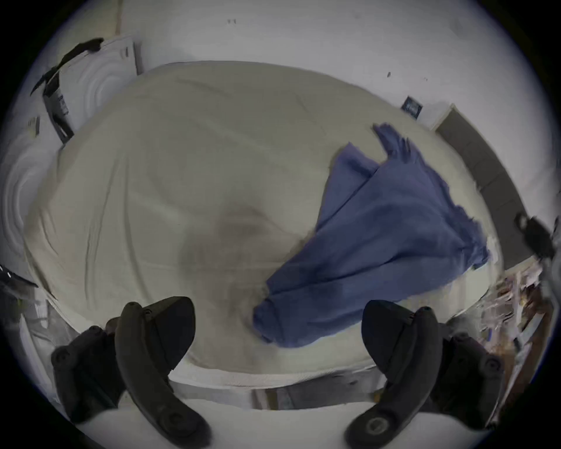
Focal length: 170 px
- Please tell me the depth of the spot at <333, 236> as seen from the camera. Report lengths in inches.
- around 7.6 inches
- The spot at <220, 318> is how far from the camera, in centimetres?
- around 13.5 centimetres
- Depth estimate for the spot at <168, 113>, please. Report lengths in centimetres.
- around 23.4 centimetres
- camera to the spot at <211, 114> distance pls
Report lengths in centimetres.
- around 24.9 centimetres
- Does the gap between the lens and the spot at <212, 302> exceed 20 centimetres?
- nope
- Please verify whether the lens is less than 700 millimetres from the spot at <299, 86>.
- yep
